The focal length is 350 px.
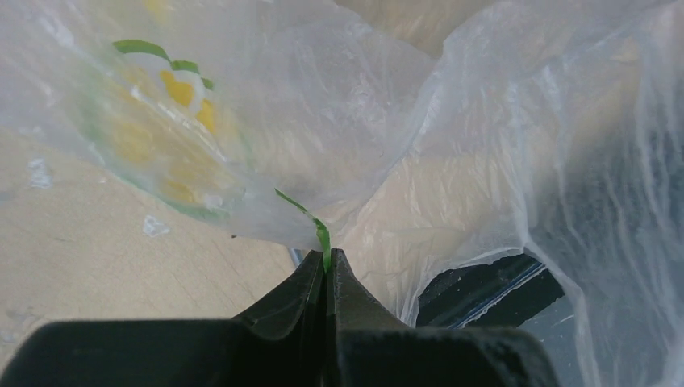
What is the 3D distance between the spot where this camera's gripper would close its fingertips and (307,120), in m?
0.11

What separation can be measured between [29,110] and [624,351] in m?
0.52

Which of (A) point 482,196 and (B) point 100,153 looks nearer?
(B) point 100,153

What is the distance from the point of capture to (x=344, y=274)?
10.7 centimetres

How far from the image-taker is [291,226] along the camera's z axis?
246 mm

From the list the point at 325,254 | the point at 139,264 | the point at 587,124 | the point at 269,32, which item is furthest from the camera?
the point at 587,124

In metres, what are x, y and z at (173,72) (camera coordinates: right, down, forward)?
(-0.105, -0.074, 0.206)

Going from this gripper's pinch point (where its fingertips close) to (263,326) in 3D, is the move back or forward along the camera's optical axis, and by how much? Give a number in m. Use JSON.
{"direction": "back", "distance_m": 0.080}

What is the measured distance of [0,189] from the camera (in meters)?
0.20

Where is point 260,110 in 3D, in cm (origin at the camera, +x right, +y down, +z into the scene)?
(-5.5, -5.4, 21.7)

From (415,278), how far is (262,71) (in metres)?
0.20

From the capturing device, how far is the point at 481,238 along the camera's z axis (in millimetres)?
287

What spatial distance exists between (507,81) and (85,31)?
0.26 metres

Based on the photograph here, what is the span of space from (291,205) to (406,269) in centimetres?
11.1

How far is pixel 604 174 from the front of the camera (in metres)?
0.29

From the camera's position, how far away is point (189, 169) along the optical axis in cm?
22.5

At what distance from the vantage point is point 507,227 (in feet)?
0.95

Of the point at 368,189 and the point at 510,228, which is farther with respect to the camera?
the point at 510,228

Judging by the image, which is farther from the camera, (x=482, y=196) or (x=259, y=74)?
(x=482, y=196)

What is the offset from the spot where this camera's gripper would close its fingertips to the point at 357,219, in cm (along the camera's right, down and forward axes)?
(1.6, -0.7, 11.0)

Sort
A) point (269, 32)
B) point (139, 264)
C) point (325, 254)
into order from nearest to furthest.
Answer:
point (325, 254) < point (269, 32) < point (139, 264)

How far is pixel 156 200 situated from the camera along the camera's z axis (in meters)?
0.22

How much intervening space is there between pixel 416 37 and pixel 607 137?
0.19 m

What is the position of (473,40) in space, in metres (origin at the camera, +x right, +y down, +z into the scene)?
(0.081, -0.100, 0.221)

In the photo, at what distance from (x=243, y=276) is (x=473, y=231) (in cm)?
18.5

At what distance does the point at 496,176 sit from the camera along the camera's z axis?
267 mm

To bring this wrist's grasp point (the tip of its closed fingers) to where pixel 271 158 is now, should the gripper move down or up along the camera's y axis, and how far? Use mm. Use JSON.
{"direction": "up", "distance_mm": 50}
